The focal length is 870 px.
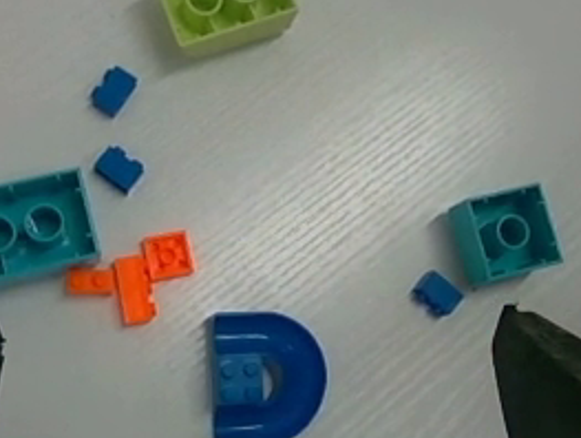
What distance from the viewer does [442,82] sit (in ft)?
1.16

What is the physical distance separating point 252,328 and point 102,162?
0.08 m

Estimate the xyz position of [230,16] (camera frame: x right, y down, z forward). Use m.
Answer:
(-0.023, -0.077, 0.329)

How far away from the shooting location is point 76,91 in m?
0.32

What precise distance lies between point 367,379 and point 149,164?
114mm

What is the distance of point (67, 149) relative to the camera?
0.32 m

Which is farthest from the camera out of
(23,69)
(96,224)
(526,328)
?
(23,69)

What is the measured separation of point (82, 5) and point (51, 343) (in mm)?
128

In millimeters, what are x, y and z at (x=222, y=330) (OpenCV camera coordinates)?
(-24, 39, 302)

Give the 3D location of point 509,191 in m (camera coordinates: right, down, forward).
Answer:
(0.082, -0.010, 0.326)

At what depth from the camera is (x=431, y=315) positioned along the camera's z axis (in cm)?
33.4

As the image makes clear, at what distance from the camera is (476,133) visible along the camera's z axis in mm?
352

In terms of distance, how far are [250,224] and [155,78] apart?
6.6cm

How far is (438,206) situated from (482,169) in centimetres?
2.5

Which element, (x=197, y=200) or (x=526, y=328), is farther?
(x=197, y=200)

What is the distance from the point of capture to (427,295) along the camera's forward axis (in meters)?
0.33

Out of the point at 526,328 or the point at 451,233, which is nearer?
the point at 526,328

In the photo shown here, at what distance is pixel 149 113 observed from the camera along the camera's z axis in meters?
0.33

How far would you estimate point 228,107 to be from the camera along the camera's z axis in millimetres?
333

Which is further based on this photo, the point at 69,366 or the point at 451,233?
the point at 451,233

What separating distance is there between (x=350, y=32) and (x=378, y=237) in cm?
8.4

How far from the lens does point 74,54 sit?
0.33 meters

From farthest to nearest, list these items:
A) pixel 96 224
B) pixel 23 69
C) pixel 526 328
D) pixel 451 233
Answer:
pixel 451 233 > pixel 23 69 > pixel 96 224 > pixel 526 328
